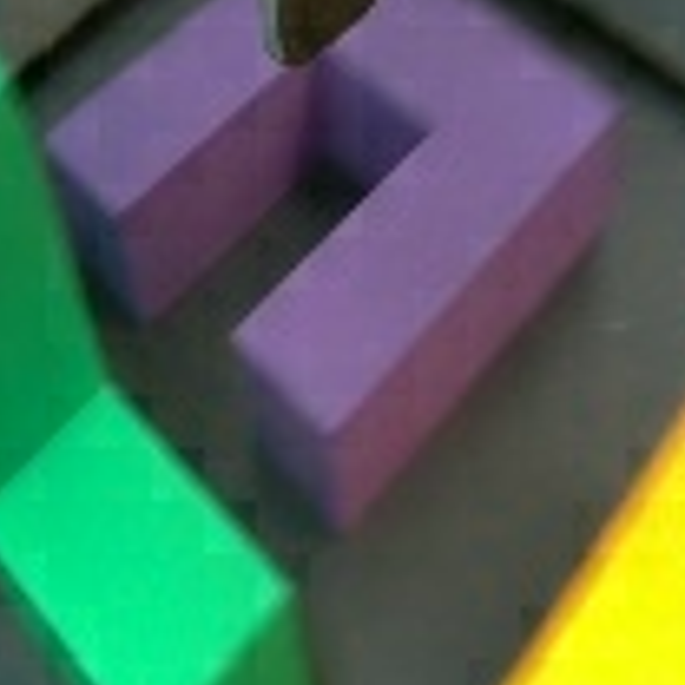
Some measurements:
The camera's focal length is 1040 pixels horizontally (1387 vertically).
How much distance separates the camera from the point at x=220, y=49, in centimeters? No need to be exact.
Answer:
27 centimeters
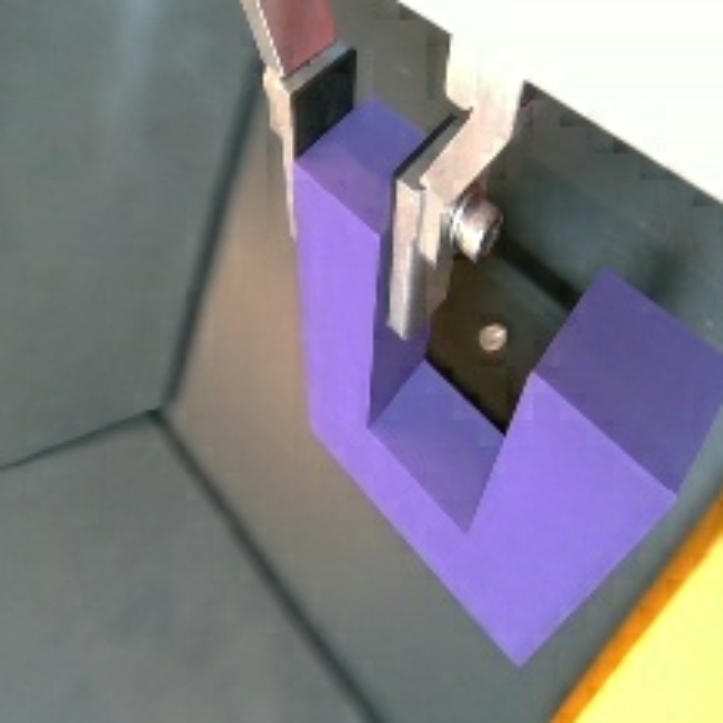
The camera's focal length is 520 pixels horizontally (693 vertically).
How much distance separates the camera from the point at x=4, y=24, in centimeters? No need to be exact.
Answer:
29 centimeters
